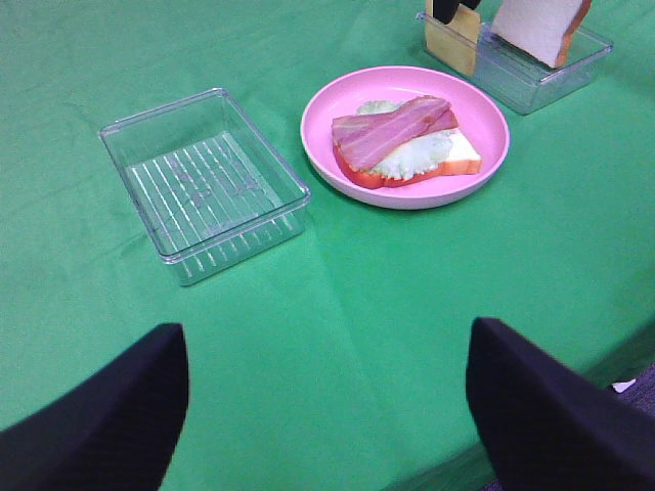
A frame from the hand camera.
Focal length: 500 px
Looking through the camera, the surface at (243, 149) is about 538 millimeters away.
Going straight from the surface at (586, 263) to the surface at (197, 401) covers 340 millimeters.
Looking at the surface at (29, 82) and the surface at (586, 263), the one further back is the surface at (29, 82).
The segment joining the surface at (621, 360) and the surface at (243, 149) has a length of 401 millimeters.
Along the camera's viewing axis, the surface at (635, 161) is 524 millimeters out.
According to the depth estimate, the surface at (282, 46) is 681 millimeters from the camera.
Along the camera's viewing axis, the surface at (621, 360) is 421 millimeters out.
